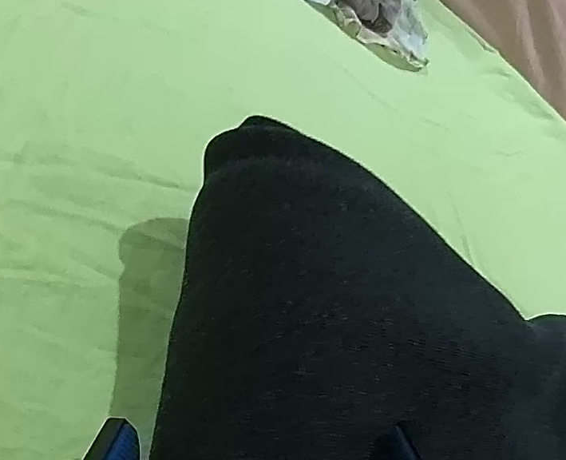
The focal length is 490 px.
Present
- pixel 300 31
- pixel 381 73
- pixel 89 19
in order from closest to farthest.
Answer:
pixel 89 19
pixel 300 31
pixel 381 73

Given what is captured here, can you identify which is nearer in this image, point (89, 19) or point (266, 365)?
point (266, 365)

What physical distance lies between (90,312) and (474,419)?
0.419 ft

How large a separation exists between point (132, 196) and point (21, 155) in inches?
1.83

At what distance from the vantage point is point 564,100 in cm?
70.8

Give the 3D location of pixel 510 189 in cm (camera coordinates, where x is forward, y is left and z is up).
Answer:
(46.6, -23.1, 4.7)

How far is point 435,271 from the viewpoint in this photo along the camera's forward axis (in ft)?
0.507

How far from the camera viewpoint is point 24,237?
14.7cm

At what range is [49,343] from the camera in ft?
0.439

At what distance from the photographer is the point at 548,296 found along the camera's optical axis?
0.384 m

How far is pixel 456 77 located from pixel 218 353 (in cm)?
51.9

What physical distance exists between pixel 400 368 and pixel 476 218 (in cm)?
28.3

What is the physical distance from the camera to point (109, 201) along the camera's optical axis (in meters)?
0.177

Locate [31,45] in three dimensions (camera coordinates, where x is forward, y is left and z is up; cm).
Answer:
(19.4, 11.2, 8.8)

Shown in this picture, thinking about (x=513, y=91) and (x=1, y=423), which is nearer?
(x=1, y=423)

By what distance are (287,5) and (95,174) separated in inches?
10.72

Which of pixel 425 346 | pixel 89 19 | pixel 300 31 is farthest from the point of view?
pixel 300 31

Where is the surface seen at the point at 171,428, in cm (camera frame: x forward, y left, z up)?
(11.4, 2.8, -4.9)

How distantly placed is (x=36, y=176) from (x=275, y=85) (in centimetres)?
17.6

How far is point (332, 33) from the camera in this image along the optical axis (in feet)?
1.342

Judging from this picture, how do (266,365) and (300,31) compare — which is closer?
(266,365)

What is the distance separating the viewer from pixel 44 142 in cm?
17.2

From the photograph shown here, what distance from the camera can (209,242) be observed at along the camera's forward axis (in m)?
0.139
